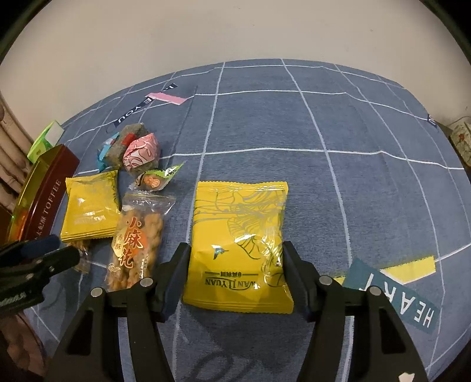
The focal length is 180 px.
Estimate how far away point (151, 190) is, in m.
0.151
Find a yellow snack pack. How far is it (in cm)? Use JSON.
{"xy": [238, 235], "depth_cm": 11.3}
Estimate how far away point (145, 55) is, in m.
0.295
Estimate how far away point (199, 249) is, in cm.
11.1
